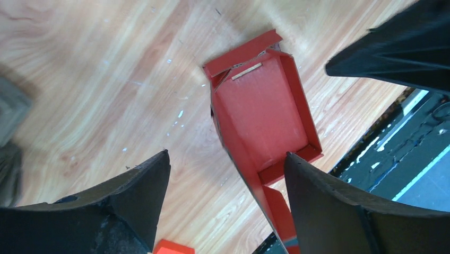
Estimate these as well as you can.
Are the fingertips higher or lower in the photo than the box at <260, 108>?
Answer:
lower
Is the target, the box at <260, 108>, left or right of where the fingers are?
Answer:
right
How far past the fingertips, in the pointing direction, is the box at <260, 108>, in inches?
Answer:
3.9 inches
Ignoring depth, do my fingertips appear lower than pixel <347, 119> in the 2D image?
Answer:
yes
